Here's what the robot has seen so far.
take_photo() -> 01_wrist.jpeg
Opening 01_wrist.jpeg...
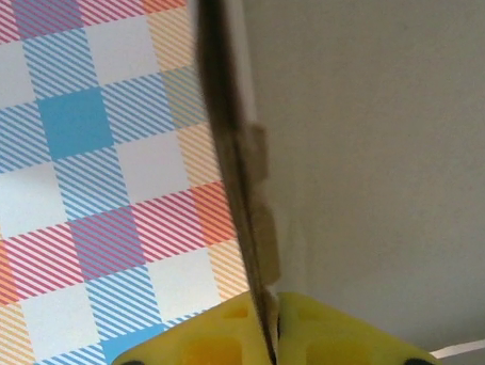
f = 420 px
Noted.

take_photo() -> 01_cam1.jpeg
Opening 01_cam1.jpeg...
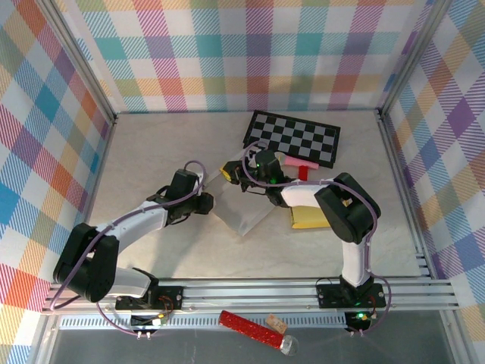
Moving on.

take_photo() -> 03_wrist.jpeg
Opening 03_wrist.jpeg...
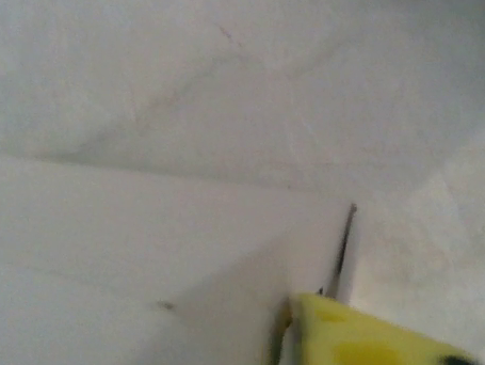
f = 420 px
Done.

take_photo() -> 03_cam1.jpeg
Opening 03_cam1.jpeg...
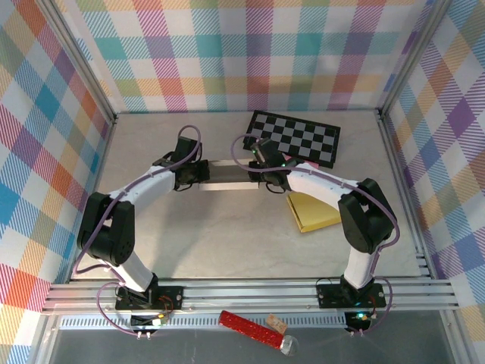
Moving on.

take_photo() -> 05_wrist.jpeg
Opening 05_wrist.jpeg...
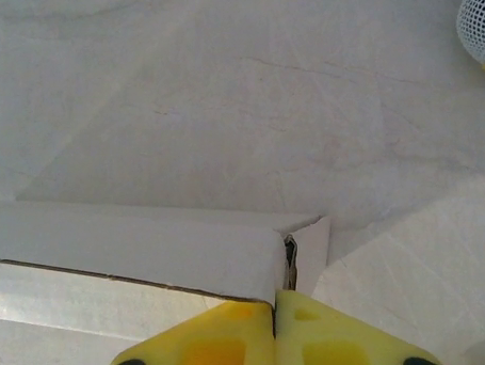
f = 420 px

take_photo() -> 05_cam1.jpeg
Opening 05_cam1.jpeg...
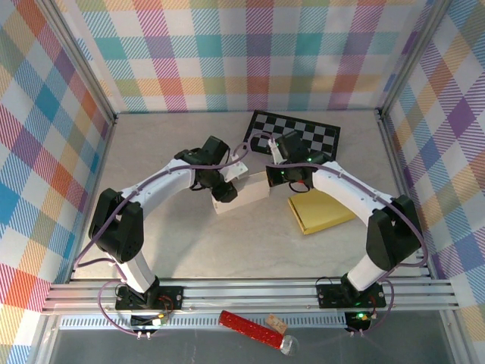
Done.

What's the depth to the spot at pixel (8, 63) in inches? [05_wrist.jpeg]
11.3 inches
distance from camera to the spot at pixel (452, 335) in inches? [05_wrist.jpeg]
8.0 inches
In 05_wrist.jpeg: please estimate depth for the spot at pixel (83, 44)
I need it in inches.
10.7 inches
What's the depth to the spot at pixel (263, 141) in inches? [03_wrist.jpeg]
8.0 inches
